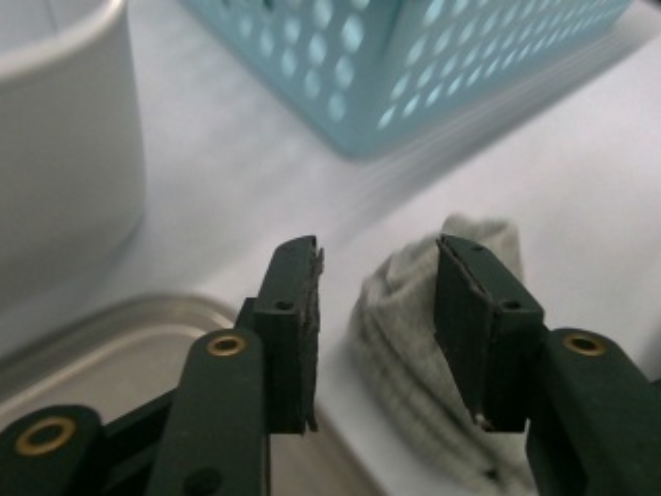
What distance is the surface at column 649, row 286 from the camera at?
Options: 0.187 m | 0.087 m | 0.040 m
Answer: 0.187 m
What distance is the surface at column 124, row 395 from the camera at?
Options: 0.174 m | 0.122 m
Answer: 0.122 m
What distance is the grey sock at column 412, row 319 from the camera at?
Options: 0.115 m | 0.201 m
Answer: 0.115 m
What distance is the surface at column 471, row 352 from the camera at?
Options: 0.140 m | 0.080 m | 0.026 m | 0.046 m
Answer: 0.080 m
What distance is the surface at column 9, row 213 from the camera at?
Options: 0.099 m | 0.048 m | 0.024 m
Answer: 0.099 m
